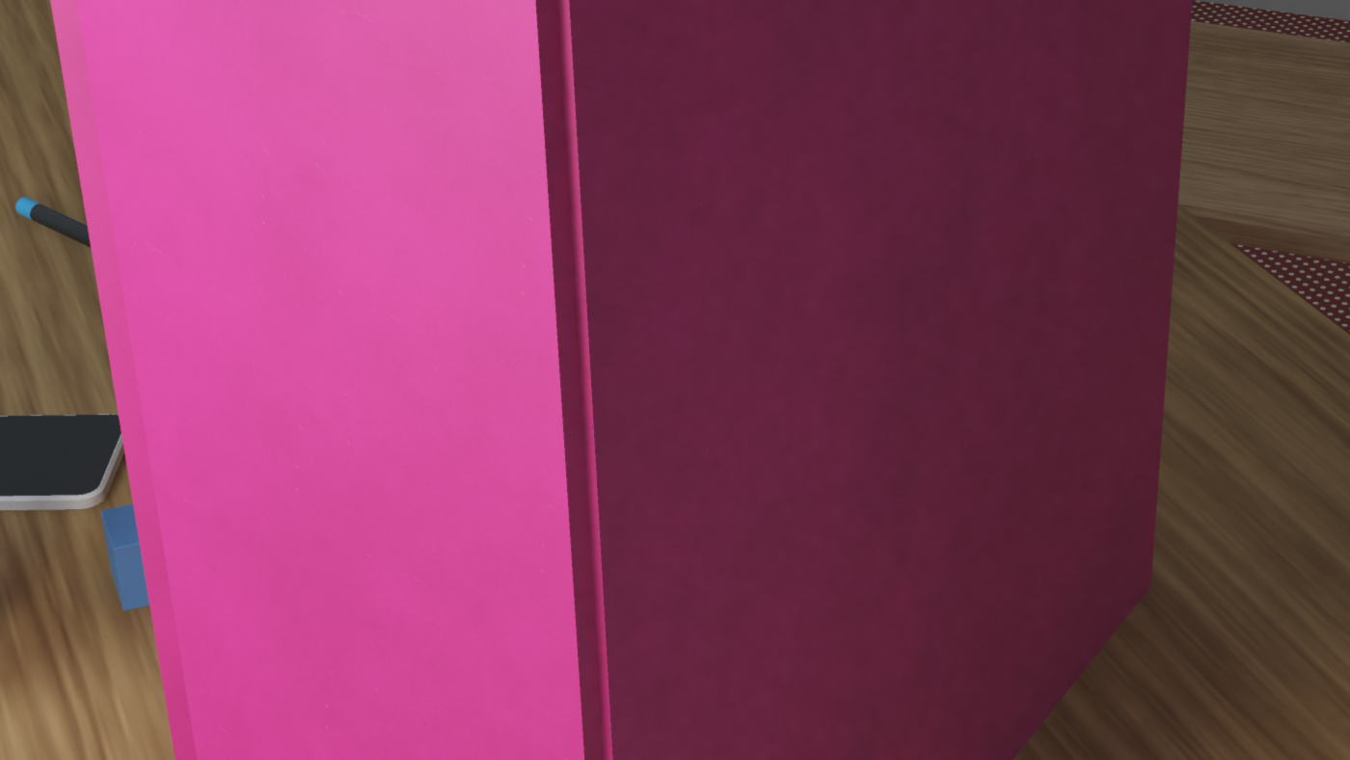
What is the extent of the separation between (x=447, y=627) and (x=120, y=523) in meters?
0.44

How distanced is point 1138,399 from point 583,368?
433 millimetres

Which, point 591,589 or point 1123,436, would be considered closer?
point 591,589

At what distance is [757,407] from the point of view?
2.450 ft

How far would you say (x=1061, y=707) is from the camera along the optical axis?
1.04 m

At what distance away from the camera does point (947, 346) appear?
85.7 centimetres

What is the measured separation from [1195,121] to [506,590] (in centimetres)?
178.8

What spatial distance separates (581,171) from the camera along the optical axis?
63.3cm

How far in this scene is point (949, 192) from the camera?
32.59 inches

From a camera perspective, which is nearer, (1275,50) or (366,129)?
(366,129)

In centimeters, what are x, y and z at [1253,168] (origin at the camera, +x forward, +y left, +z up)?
(229.2, -51.4, 18.8)

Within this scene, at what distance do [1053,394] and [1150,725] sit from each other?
0.528 feet

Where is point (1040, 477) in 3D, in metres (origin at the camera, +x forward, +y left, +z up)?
(0.964, -0.137, -0.037)

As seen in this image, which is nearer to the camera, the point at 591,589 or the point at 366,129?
the point at 366,129

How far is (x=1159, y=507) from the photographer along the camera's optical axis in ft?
3.83

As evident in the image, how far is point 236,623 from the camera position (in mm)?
773

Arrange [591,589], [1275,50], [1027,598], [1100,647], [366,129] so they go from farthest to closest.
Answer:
[1275,50] > [1100,647] > [1027,598] > [591,589] > [366,129]

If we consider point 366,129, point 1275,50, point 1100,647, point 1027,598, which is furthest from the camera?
point 1275,50

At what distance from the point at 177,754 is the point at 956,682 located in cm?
28.5

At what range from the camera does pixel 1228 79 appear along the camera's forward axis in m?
2.46

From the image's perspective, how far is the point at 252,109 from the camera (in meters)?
0.67

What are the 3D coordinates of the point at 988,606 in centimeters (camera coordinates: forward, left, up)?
(95.0, -11.6, -8.3)

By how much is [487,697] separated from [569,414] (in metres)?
0.11
